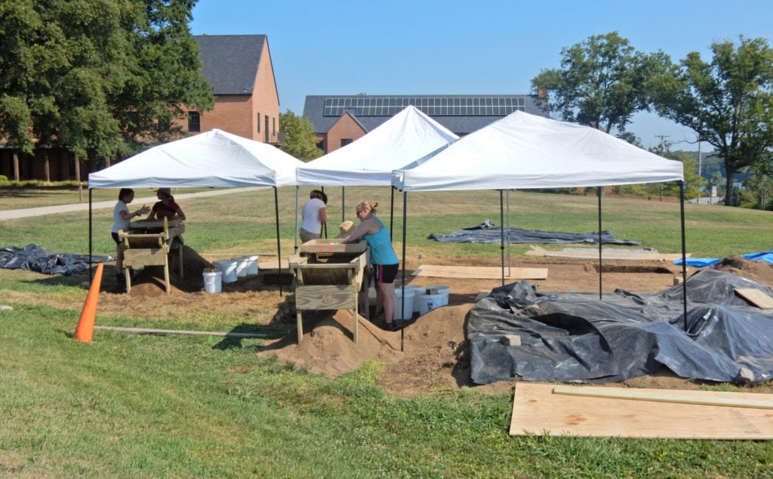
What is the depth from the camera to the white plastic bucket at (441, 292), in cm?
1057.8
